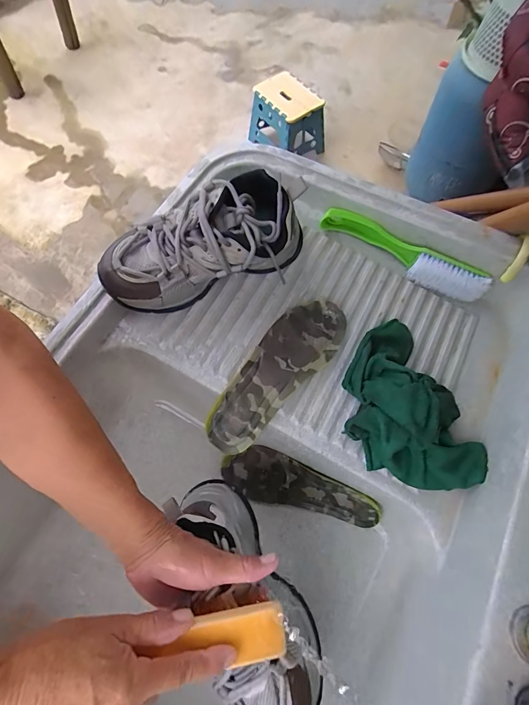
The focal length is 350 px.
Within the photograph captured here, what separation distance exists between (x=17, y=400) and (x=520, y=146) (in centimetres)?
118.5

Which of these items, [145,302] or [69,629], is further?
[145,302]

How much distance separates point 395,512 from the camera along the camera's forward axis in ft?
1.517

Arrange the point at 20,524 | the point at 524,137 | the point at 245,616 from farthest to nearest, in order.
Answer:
the point at 524,137
the point at 20,524
the point at 245,616

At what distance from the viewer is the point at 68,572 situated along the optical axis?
0.466 meters

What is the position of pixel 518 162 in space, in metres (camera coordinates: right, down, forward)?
(0.649, -0.484, 0.906)

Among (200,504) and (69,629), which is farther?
(200,504)

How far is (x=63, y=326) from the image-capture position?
0.396 m

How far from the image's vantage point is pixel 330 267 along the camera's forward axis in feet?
1.603

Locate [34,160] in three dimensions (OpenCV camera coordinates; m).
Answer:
(-1.073, -0.899, 1.657)

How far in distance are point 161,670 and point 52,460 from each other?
6.97 inches

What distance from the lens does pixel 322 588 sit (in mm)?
469

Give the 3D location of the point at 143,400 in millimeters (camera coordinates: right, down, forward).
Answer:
(-180, 71, 527)

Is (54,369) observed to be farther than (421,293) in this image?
No

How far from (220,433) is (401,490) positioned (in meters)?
0.214

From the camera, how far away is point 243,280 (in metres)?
0.464

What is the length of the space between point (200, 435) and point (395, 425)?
28.4 cm

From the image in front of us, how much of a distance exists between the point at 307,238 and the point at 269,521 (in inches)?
15.78

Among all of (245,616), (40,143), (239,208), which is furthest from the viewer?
(40,143)

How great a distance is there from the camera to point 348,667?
1.396 ft

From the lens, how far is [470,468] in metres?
0.390

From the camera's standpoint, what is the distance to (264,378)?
1.345 ft

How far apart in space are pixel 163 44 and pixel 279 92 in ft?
3.873
